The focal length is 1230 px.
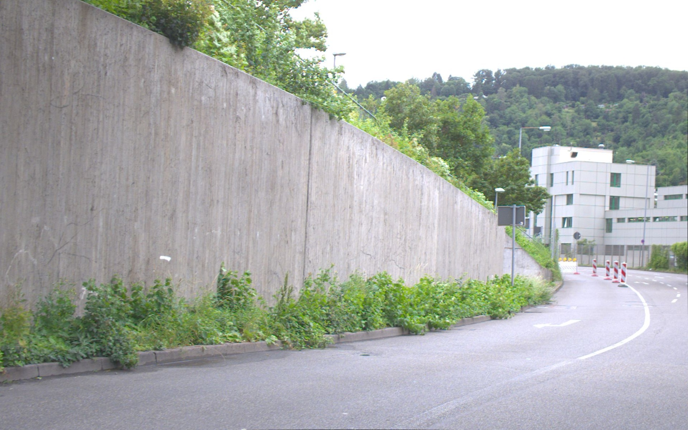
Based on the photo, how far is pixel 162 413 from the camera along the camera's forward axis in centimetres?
935

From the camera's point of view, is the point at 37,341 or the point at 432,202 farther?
the point at 432,202

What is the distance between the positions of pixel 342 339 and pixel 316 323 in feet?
1.74

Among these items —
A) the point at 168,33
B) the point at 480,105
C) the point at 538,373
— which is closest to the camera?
the point at 538,373

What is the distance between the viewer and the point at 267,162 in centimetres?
1824

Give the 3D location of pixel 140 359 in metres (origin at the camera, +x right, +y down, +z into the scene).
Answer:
(-1.99, 1.46, 12.12)

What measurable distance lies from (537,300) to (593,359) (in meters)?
21.2

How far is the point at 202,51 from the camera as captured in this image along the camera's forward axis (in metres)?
16.3

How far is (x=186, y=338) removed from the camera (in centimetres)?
1396

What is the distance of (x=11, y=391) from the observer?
33.7ft

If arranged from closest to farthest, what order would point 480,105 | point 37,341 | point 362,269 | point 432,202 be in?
point 37,341 → point 362,269 → point 432,202 → point 480,105

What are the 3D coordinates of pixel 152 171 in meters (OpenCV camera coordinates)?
(-2.36, -0.48, 15.30)

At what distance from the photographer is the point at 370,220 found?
75.1ft

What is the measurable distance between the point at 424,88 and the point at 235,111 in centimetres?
3509

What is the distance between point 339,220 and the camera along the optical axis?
21.2 m

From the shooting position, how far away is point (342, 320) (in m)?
17.7

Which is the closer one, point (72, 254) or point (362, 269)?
point (72, 254)

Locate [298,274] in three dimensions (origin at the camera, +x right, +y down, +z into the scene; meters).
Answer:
(-0.69, 1.01, 19.48)

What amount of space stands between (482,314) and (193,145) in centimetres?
1116

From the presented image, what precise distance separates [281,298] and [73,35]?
644 centimetres

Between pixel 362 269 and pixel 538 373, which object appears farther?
pixel 362 269

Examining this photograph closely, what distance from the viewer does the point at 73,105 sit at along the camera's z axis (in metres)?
13.8

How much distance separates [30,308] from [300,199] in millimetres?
8449
